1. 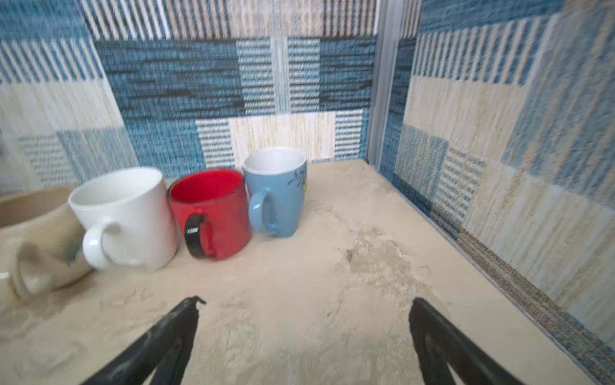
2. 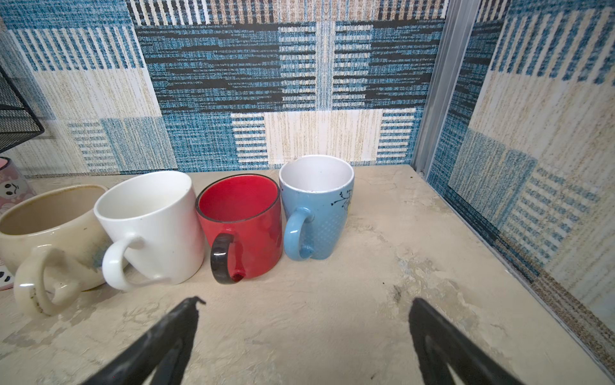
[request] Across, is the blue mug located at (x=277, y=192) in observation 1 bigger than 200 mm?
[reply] no
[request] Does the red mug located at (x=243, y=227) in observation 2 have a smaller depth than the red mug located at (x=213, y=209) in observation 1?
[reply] yes
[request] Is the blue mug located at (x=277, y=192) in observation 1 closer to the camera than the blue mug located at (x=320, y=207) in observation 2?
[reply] no
